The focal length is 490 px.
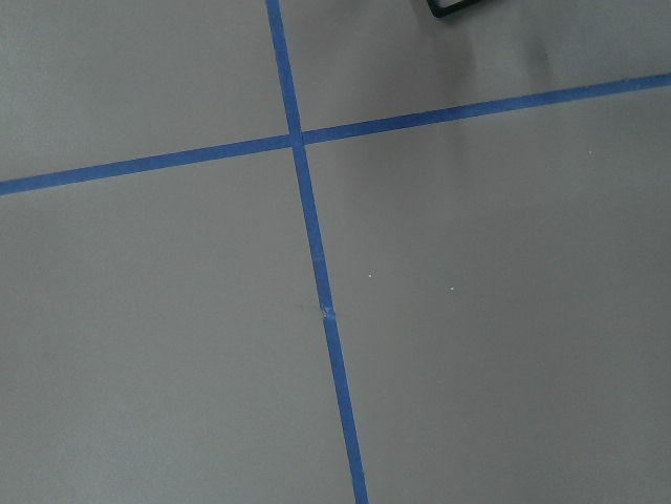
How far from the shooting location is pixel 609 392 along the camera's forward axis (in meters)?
0.39

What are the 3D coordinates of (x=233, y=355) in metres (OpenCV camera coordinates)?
(-0.079, 0.077, 0.376)

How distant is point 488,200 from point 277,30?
0.685 feet

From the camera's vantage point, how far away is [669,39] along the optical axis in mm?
390

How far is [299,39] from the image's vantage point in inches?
14.72

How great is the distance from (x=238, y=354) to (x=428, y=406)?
15.4cm

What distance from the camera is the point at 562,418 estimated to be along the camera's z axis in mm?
391

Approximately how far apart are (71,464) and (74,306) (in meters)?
0.12

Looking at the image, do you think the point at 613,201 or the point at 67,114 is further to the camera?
the point at 613,201

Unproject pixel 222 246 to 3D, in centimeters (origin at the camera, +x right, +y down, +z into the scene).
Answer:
(-8.6, -0.7, 37.3)

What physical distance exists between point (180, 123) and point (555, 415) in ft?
1.22

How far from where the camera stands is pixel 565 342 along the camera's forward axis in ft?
1.28

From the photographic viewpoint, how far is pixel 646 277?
0.39 metres

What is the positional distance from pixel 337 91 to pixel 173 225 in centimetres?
16.1

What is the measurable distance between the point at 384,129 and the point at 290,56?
0.09 metres

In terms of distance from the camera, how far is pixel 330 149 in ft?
1.24

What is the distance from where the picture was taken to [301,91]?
1.229 ft

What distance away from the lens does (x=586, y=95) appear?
0.39 m

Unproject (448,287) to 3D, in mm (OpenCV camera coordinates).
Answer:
(88, 25, 384)
